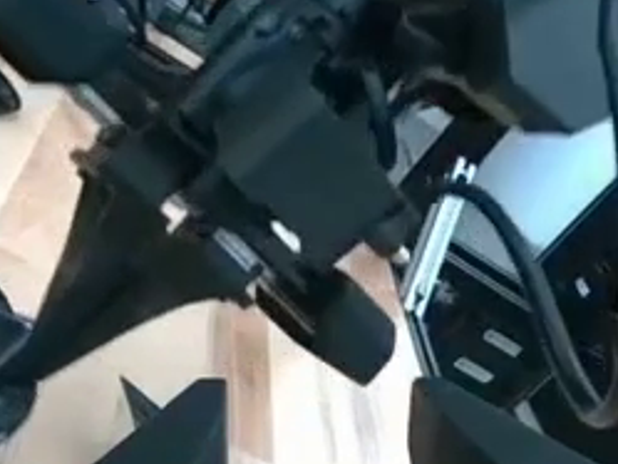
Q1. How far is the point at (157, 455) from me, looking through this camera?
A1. 3.1 in.

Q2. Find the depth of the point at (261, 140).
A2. 9.0 in.

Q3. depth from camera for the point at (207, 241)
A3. 9.4 in.

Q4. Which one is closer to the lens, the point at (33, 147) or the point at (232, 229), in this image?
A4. The point at (232, 229).

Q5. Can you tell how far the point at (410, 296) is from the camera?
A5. 27.0 in.

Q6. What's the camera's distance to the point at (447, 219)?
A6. 28.1 in.

